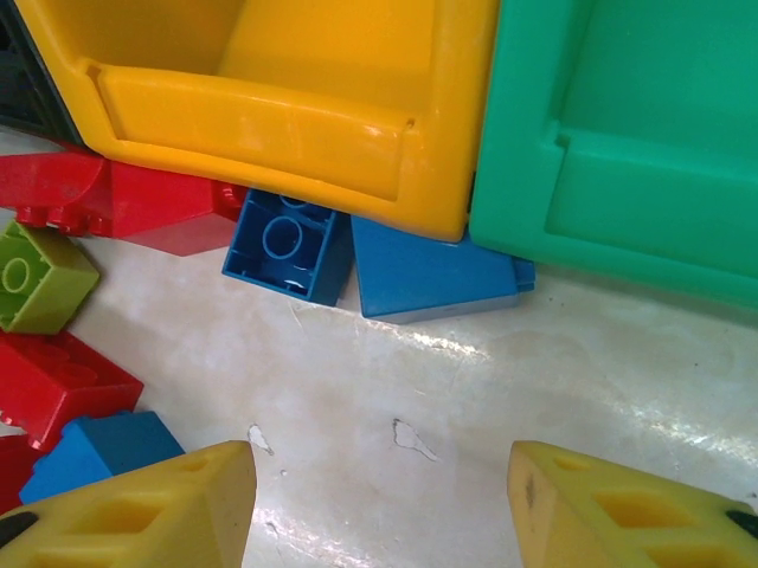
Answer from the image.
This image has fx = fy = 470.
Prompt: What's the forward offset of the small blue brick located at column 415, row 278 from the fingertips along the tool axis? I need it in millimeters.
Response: The approach-axis offset between the TCP and the small blue brick located at column 415, row 278 is 36 millimeters.

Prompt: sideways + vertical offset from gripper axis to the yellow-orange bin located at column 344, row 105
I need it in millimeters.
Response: In the gripper's frame, pointing the fingers straight at the yellow-orange bin located at column 344, row 105 calls for a shift of 8 millimeters to the left and 64 millimeters up.

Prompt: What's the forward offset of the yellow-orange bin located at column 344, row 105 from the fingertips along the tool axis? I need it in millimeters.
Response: The approach-axis offset between the TCP and the yellow-orange bin located at column 344, row 105 is 44 millimeters.

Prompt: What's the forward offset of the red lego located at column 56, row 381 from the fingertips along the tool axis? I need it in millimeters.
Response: The approach-axis offset between the TCP and the red lego located at column 56, row 381 is 56 millimeters.

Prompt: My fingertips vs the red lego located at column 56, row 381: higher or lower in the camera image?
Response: In the camera image, the fingertips appear lower than the red lego located at column 56, row 381.

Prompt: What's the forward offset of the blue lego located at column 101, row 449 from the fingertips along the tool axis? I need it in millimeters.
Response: The approach-axis offset between the TCP and the blue lego located at column 101, row 449 is 37 millimeters.

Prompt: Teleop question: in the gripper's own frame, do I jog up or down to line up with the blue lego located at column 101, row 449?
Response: In the tool frame, the vertical direction toward the blue lego located at column 101, row 449 is down.

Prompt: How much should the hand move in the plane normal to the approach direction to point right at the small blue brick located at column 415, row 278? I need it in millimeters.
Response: The alignment correction needed for the small blue brick located at column 415, row 278 in the gripper's own frame is 8 millimeters to the right and 24 millimeters up.

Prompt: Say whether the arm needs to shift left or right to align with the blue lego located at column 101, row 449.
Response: Compared with the jaws, the blue lego located at column 101, row 449 is off to the left.

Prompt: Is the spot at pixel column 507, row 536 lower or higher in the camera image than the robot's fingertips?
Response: The spot at pixel column 507, row 536 is lower in the camera image.

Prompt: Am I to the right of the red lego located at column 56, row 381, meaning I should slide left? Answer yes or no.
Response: Yes

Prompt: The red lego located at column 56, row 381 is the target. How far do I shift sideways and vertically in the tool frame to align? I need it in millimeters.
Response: To center the red lego located at column 56, row 381 on the tool axis, the gripper moves 107 millimeters to the left and 22 millimeters down.

